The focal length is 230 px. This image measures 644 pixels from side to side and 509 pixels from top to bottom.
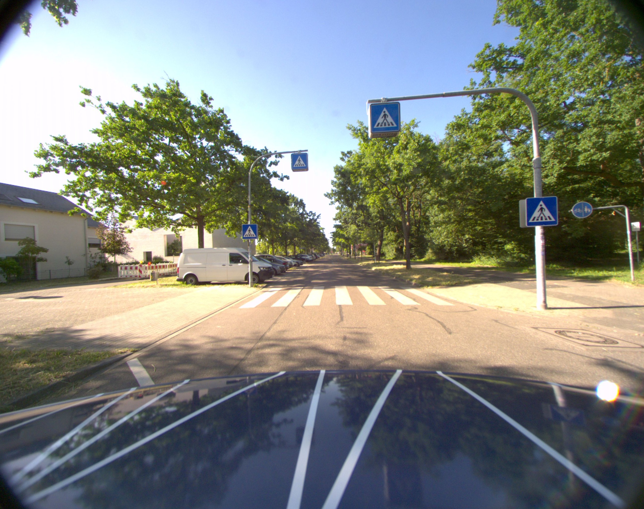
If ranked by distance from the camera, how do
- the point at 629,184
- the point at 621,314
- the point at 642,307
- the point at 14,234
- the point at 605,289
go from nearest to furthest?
the point at 621,314 < the point at 642,307 < the point at 605,289 < the point at 629,184 < the point at 14,234

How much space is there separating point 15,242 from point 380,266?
34376 mm

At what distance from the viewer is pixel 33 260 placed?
19744 millimetres

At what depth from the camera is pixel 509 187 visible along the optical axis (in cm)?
1493

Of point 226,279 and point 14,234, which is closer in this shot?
point 226,279

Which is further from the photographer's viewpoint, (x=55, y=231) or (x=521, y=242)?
(x=55, y=231)

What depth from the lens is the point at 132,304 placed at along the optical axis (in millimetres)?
8545

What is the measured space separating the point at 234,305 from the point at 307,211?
57210 mm

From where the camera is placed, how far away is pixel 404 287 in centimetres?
1122

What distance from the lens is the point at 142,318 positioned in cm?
657

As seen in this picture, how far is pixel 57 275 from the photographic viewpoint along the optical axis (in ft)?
75.6

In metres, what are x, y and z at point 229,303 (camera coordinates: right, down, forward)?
(-3.43, 1.70, 8.25)

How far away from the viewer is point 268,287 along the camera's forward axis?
12078 millimetres

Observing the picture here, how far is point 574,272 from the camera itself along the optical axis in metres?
12.3

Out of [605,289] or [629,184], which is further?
[629,184]

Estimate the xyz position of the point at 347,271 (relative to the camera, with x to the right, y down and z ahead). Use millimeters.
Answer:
(2290, 1341, 21206)

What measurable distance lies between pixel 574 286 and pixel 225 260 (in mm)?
15614

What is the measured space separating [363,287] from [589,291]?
8092 millimetres

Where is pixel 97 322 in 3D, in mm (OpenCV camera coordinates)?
(-6279, 1809, 6292)

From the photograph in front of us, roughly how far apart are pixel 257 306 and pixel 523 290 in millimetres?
10087

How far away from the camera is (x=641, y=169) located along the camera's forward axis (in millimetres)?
13402

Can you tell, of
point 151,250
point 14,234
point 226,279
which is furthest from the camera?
point 151,250

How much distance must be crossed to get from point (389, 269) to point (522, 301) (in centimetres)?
1309
